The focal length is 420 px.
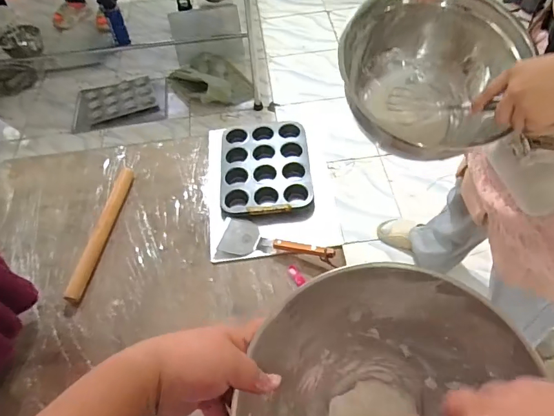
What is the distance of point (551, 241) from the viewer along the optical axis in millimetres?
650

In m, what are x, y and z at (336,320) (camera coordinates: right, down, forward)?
(0.058, 0.111, 0.412)

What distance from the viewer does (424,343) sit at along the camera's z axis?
0.405 meters

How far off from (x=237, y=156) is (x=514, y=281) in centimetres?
59.0

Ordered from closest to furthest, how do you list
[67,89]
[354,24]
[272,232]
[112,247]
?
[354,24] → [112,247] → [272,232] → [67,89]

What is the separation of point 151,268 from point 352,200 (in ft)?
3.226

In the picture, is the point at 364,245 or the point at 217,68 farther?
the point at 217,68

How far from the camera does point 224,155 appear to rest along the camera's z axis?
0.910 meters

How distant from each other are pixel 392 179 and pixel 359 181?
0.416ft

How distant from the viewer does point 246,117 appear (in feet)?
6.220

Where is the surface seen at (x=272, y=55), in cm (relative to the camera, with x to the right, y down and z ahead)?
(-2.1, -76.8, 211.8)

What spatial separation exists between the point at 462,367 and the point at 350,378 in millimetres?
105

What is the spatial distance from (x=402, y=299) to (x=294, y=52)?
1.953m

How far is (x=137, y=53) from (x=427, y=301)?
2.217 meters

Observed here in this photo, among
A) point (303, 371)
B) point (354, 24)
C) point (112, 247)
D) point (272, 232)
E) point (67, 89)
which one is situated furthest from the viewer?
point (67, 89)

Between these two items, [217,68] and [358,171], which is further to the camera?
[217,68]

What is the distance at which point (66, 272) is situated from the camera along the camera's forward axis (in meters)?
0.795

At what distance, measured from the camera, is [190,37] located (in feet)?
6.683

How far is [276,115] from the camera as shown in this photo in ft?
6.043

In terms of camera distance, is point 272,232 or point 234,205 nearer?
point 234,205

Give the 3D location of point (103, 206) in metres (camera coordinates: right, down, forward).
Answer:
(-0.356, -0.003, 0.861)

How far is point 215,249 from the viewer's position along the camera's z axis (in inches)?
30.89

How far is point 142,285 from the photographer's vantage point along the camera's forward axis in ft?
2.472
